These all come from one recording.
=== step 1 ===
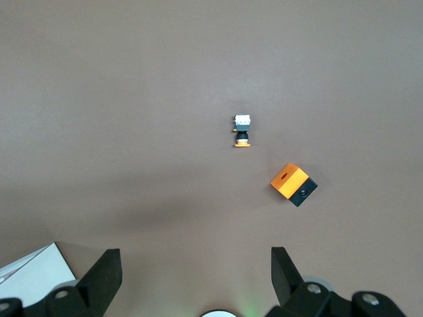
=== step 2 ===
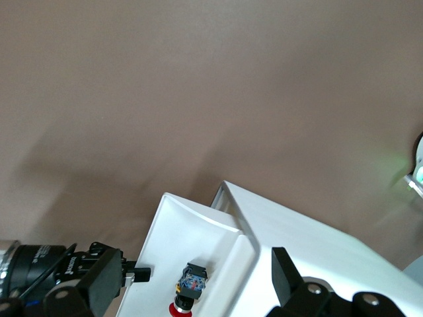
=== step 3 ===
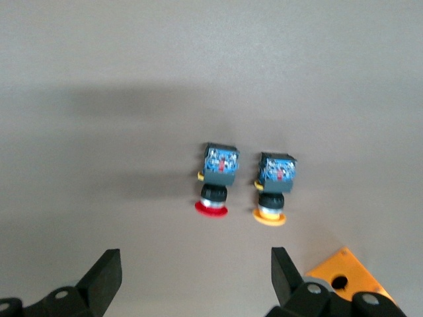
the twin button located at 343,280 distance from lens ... 12 inches
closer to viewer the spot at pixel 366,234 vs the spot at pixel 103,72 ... the spot at pixel 103,72
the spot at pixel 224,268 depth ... 13 inches
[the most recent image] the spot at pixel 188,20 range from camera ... 10 inches
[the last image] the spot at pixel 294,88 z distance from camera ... 11 inches
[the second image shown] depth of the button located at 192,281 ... 15 inches
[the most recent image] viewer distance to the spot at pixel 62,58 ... 10 inches
